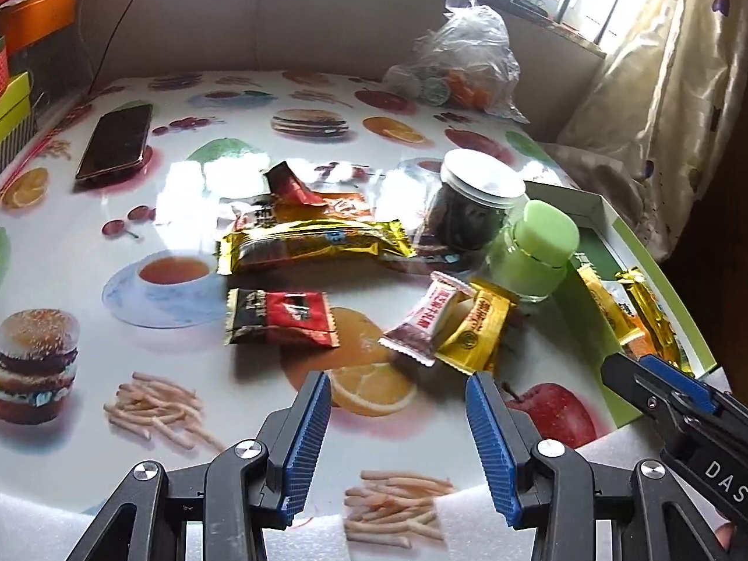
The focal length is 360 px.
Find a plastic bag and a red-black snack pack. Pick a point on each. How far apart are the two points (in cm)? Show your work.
Plastic bag: pixel (464, 64), depth ≈ 47.6 cm
Red-black snack pack: pixel (257, 314), depth ≈ 18.7 cm
Offset in the image plane ≈ 40.9 cm
Depth offset = 47.6 - 18.7 = 28.9 cm
Distance = sqrt(offset in the image plane^2 + depth offset^2) = sqrt(40.9^2 + 28.9^2) = 50.1 cm
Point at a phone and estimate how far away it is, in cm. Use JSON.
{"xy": [117, 141], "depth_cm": 27.1}
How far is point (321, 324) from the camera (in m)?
0.210
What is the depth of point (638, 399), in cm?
13.2
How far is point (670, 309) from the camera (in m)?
0.294
